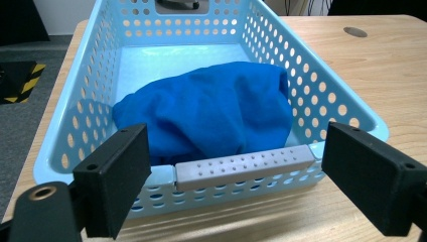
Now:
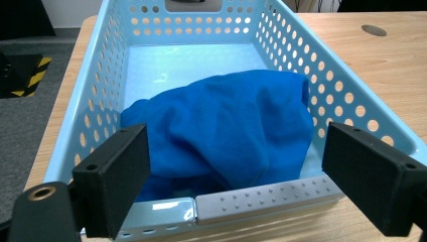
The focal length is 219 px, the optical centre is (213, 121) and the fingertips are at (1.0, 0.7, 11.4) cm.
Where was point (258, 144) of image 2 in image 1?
[235, 124]
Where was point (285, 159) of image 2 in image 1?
[264, 142]
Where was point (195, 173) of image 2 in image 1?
[179, 152]
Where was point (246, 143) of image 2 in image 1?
[224, 123]
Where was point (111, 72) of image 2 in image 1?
[103, 67]
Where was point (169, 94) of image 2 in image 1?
[156, 84]
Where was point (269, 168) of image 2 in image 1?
[246, 147]
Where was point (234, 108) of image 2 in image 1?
[215, 95]
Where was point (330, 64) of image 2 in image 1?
[306, 57]
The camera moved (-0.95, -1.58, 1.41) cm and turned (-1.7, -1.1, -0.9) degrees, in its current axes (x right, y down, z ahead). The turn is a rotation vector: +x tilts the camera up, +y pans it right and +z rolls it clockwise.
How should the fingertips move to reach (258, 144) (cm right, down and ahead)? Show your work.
In image 1: (235, 124)
Lens distortion: small
With the camera's turn undone = (235, 124) rotated by (1.7, 1.1, 0.9) degrees = (239, 118)
Shift in y = 118 − 144 = -26 px
Pixels from centre = 118 − 121 = -3 px
Depth = (focal length × move down − pixels from centre × move ahead) / shift = (219 × (-1.58) − (-3) × 1.41) / (-26) = (-346.02 − (-4.23)) / (-26) = -341.79 / (-26) = 13.1 cm
Right of the camera = (x − centre x) × depth / focal length = (258 − 213) × 13.1 / 219 = 2.7 cm
Down from the camera = (y − centre y) × depth / focal length = (144 − 121) × 13.1 / 219 = 1.4 cm
Offset = (right, down, depth) − fingertips = (2.7, 1.4, 13.1) − (1.0, 0.7, 11.4) = (1.7, 0.7, 1.7) cm
If I closed now, would that point be between the fingertips? no
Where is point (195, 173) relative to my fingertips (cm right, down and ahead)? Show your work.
In image 1: (179, 152)
Lens distortion: small
With the camera's turn undone = (179, 152) rotated by (1.7, 1.1, 0.9) degrees = (183, 145)
Shift in y = 145 − 173 = -28 px
Pixels from centre = 145 − 121 = 24 px
Depth = (focal length × move down − pixels from centre × move ahead) / shift = (219 × (-1.58) − 24 × 1.41) / (-28) = (-346.02 − 33.84) / (-28) = -379.86 / (-28) = 13.6 cm
Right of the camera = (x − centre x) × depth / focal length = (195 − 213) × 13.6 / 219 = -1.1 cm
Down from the camera = (y − centre y) × depth / focal length = (173 − 121) × 13.6 / 219 = 3.2 cm
Offset = (right, down, depth) − fingertips = (-1.1, 3.2, 13.6) − (1.0, 0.7, 11.4) = (-2.1, 2.5, 2.2) cm
If I closed now, would that point be between the fingertips? no
